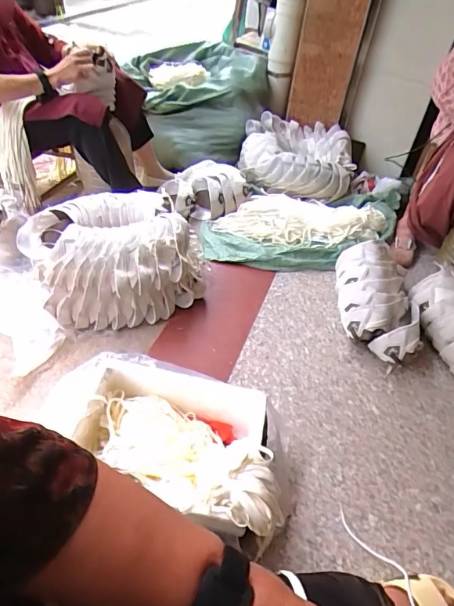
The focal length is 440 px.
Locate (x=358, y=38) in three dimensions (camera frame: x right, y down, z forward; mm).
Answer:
(420, -846, 1403)

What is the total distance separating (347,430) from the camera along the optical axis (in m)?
1.00

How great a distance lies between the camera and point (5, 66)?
4.926ft

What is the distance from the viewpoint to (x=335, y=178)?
5.220 ft

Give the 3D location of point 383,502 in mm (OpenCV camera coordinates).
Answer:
(317, 405, 890)

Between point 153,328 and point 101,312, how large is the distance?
14.6 centimetres

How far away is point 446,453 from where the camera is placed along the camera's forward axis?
0.98 m

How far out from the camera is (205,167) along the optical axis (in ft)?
5.29

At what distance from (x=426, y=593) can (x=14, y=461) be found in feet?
2.43

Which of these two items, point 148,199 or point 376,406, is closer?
point 376,406

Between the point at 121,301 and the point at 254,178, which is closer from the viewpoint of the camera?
the point at 121,301

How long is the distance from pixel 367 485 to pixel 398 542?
11.5cm

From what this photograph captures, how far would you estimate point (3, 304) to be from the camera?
1.32m

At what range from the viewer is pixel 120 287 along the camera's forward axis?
113.4 cm

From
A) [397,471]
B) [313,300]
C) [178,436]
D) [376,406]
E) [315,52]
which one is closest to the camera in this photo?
[178,436]

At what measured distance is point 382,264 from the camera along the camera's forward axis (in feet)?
4.09

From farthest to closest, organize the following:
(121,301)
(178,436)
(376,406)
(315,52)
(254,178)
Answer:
(315,52), (254,178), (121,301), (376,406), (178,436)

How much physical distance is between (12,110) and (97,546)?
1.58m

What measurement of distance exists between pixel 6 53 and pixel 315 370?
4.869 feet

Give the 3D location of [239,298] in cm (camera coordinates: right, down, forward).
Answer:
(3.6, -1.3, 128.5)

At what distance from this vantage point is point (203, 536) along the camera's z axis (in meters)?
0.32

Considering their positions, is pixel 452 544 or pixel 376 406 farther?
pixel 376 406

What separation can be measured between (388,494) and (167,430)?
0.48m
